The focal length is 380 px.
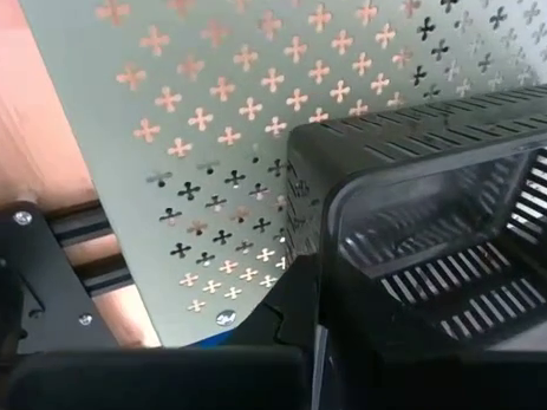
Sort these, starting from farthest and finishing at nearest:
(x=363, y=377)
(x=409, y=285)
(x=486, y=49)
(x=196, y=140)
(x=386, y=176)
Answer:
(x=409, y=285) > (x=486, y=49) > (x=196, y=140) > (x=386, y=176) > (x=363, y=377)

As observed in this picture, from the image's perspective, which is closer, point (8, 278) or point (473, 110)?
point (473, 110)

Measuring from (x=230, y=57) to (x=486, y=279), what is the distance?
17.1 centimetres

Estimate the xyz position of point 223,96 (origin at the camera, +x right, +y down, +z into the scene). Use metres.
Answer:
(-0.015, -0.033, 0.115)

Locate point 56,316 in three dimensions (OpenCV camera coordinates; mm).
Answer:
(-167, 85, 298)

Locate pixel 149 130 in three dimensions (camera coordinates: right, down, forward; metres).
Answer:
(-0.036, -0.022, 0.114)

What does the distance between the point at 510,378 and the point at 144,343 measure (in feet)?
1.244

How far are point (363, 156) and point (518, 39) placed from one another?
10.0cm

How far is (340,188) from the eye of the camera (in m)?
0.088

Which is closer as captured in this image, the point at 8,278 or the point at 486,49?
the point at 486,49

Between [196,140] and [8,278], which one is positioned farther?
[8,278]

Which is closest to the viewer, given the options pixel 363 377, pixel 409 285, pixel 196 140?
pixel 363 377

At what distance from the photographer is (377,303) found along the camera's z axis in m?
0.074

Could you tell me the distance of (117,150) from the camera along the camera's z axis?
114 millimetres

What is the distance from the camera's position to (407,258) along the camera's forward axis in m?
0.200

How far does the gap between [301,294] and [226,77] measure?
6.8 cm

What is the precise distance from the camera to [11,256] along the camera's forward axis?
0.259 metres

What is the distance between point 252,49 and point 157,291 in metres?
0.095

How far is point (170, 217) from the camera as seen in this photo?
133mm

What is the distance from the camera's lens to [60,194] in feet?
0.886

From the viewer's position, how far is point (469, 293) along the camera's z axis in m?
0.189

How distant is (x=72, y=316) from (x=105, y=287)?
0.111 ft

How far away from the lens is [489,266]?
0.665 feet
